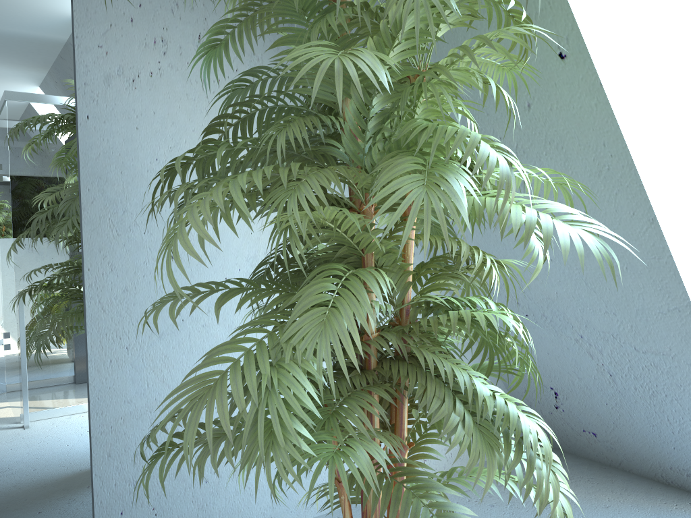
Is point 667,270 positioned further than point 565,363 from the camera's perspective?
No

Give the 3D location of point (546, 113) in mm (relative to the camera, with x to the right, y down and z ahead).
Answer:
(599, -434, 1787)

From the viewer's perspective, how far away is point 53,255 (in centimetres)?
189

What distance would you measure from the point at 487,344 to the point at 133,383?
127 centimetres

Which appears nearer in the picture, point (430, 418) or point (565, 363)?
point (430, 418)

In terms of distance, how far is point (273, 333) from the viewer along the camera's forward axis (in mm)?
1010

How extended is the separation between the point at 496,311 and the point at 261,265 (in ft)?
1.79

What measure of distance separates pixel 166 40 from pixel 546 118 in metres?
1.29

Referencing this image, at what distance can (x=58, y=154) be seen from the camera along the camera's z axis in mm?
1896

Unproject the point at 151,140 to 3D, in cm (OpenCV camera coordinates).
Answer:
(-66, -40, 204)

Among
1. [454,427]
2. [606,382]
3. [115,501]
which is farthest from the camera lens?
[606,382]

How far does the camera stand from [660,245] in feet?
5.97

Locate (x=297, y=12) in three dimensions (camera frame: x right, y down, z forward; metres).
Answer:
(-0.09, -0.45, 1.09)

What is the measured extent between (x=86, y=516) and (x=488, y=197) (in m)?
1.72

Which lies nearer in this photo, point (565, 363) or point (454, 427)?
point (454, 427)

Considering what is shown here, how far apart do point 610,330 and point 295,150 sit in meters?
1.58

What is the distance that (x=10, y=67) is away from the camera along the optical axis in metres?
1.82

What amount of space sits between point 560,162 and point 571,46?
39 centimetres

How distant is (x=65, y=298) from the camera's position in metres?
1.91

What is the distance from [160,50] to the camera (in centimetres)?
206

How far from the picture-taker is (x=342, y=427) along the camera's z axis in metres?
1.13

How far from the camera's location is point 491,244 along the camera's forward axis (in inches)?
93.3

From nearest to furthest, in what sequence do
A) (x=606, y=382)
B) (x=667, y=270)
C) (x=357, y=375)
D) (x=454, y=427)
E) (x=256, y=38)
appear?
(x=454, y=427), (x=357, y=375), (x=256, y=38), (x=667, y=270), (x=606, y=382)
